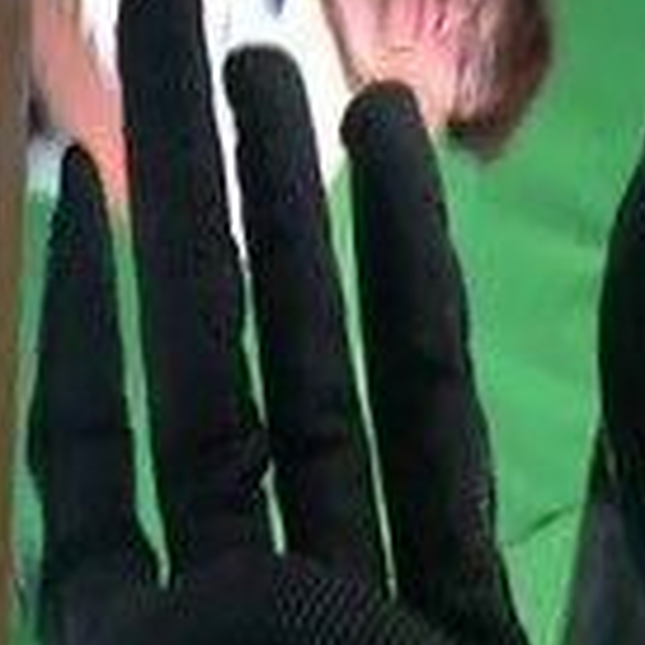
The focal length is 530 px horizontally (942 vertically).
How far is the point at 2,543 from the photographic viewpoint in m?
0.379

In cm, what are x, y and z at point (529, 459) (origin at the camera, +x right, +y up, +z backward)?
(49.7, -18.7, -132.5)

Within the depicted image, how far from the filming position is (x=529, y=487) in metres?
1.334

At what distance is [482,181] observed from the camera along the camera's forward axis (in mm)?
1248

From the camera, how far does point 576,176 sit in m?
1.282

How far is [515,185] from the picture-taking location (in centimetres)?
125.8

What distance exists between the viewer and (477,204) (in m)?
1.250

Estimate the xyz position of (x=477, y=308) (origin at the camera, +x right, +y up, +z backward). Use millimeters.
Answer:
(357, 17, -1271)

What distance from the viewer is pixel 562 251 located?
1.279 m

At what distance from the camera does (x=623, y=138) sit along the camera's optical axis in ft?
4.293

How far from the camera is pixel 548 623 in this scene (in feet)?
4.470

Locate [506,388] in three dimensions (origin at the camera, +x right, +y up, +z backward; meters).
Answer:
(0.432, -0.089, -1.299)

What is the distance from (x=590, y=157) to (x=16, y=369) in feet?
4.140

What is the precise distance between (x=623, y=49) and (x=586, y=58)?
9.8 cm

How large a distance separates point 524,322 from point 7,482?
1147 mm
